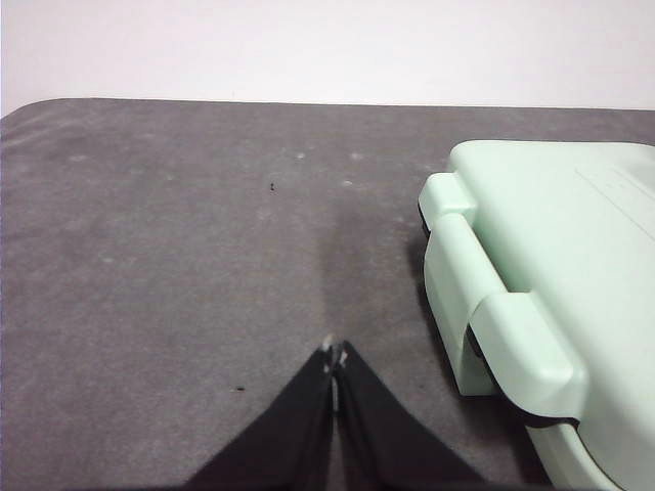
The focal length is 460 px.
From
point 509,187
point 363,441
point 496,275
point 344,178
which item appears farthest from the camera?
point 344,178

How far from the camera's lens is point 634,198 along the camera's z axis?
0.27 m

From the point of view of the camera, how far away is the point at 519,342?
7.26 inches

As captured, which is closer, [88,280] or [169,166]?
[88,280]

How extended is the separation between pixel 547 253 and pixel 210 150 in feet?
1.31

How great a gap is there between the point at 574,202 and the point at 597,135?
1.388ft

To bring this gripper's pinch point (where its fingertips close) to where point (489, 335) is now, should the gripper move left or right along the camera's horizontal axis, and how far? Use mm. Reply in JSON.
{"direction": "right", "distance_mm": 65}

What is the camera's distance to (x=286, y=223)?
0.40 m

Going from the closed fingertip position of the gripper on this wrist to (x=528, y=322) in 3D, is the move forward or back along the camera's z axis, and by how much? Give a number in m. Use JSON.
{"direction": "forward", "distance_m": 0.069}

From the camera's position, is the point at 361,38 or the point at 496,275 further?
the point at 361,38

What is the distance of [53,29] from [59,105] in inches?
3.81

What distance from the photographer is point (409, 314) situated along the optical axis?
0.31 meters

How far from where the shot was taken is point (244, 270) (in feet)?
1.11

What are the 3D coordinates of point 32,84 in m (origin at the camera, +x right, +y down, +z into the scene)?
(-0.417, -0.223, 0.641)

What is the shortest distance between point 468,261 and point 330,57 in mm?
504

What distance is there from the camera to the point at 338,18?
24.66 inches

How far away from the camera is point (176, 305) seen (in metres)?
0.30

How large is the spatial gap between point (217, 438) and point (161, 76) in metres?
0.57

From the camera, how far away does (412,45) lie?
0.65 meters

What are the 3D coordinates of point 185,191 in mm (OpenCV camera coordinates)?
(-141, -51, 438)

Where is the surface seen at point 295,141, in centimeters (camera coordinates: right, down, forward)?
(-4.8, -12.5, 55.4)

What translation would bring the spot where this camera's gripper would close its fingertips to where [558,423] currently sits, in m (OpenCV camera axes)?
(0.085, 0.039, 0.056)

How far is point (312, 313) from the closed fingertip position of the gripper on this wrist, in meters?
0.18

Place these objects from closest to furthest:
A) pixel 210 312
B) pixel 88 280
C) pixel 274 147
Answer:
pixel 210 312, pixel 88 280, pixel 274 147

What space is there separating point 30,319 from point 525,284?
0.29 metres

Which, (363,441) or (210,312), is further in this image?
(210,312)

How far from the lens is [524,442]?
0.23m
